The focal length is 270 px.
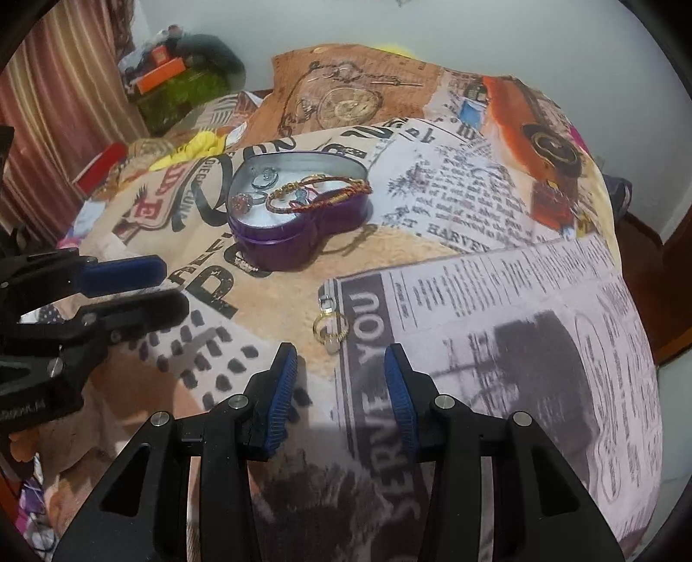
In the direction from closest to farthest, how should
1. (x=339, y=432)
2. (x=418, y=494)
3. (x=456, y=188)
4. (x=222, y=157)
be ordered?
(x=418, y=494) → (x=339, y=432) → (x=456, y=188) → (x=222, y=157)

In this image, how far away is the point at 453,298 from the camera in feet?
0.471

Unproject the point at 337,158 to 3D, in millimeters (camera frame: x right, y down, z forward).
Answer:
(0, -98, 190)

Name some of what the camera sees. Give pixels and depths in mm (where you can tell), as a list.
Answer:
- gold ring (331, 327)
- purple heart-shaped tin (277, 242): 146 mm
- small silver ring (328, 301)

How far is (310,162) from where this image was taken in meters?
0.196

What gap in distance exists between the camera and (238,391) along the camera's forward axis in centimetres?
11.3

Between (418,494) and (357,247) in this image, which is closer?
(418,494)

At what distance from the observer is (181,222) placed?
0.230 meters

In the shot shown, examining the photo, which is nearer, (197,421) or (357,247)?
(197,421)

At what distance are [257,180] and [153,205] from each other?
0.154 m

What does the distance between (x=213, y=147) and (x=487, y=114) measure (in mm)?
603

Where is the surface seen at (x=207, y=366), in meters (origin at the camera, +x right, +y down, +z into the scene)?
(-0.067, 0.042, 0.121)

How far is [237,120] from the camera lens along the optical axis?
0.770 m

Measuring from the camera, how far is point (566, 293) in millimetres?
134

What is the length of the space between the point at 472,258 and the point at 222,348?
0.527 ft

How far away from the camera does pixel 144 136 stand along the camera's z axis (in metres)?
1.202

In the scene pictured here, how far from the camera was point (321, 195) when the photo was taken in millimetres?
154

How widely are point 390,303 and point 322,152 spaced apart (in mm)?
131
